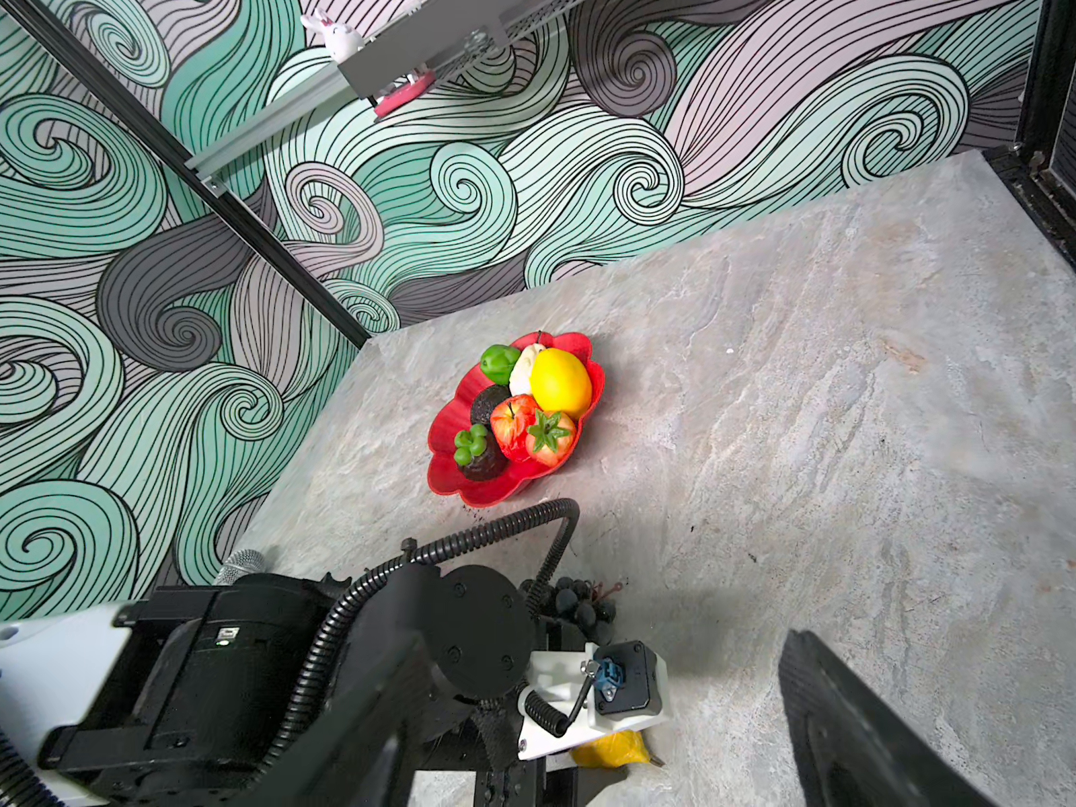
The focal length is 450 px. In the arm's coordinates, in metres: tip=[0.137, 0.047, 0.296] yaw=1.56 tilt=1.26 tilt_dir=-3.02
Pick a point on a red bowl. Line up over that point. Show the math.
Red bowl: pixel (483, 494)
Spot straight below the gripper: (776, 792)
Gap right in the image ≈ -0.251 m
Gap up in the image ≈ 0.254 m
Image right, in the arm's axes = (cos(yaw), sin(yaw)) = (cos(1.56), sin(1.56)) = (0.011, 1.000)
Image up, in the arm's axes = (-sin(yaw), cos(yaw)) = (-1.000, 0.011)
Move = gap right × image right + gap up × image up = -0.251 × (0.011, 1.000) + 0.254 × (-1.000, 0.011) = (-0.257, -0.248) m
Goal = tip + move = (0.137, 0.047) + (-0.257, -0.248) = (-0.120, -0.201) m
Distance to move = √((-0.257)² + (-0.248)²) = 0.357 m
Lined up before the move (within 0.02 m)? 0.357 ≥ 0.02, so no
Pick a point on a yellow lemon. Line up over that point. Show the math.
Yellow lemon: pixel (559, 376)
Spot straight below the gripper: (776, 792)
Gap right in the image ≈ -0.140 m
Gap up in the image ≈ 0.352 m
Image right, in the arm's axes = (cos(yaw), sin(yaw)) = (cos(1.56), sin(1.56)) = (0.011, 1.000)
Image up, in the arm's axes = (-sin(yaw), cos(yaw)) = (-1.000, 0.011)
Move = gap right × image right + gap up × image up = -0.140 × (0.011, 1.000) + 0.352 × (-1.000, 0.011) = (-0.354, -0.136) m
Goal = tip + move = (0.137, 0.047) + (-0.354, -0.136) = (-0.217, -0.089) m
Distance to move = √((-0.354)² + (-0.136)²) = 0.379 m
Lined up before the move (within 0.02 m)? 0.379 ≥ 0.02, so no
